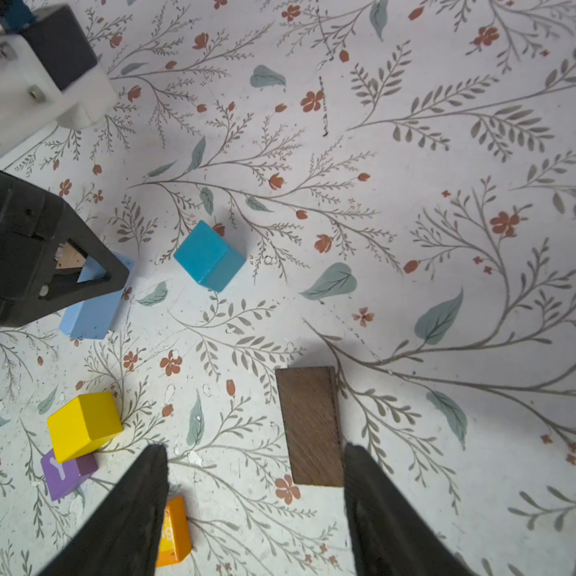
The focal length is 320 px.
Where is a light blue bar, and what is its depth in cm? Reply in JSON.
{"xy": [96, 308], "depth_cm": 22.6}
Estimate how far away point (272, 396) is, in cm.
19.8
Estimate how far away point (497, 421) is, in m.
0.16
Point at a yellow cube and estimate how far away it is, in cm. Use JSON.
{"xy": [84, 424], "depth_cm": 20.5}
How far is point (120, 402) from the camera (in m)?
0.23
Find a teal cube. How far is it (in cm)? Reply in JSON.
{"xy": [209, 257], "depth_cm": 19.9}
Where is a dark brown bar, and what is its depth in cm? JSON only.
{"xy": [311, 424], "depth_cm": 17.3}
